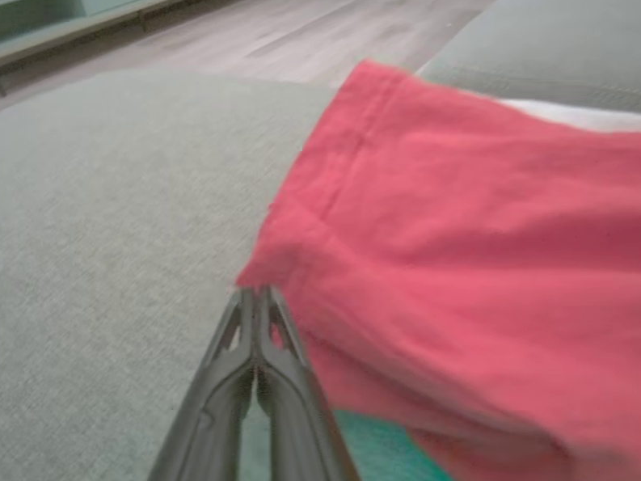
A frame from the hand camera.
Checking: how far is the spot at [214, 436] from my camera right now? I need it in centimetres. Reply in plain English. The spot at [214, 436] lies at roughly 5.9 centimetres from the camera.
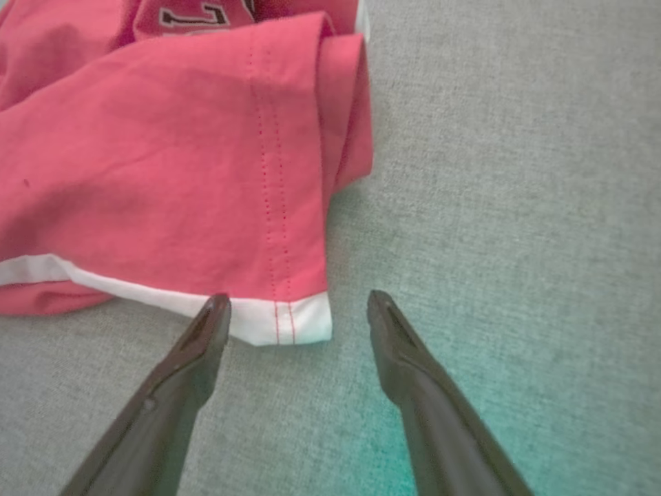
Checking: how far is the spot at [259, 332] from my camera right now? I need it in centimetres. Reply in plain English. The spot at [259, 332] lies at roughly 10.7 centimetres from the camera.
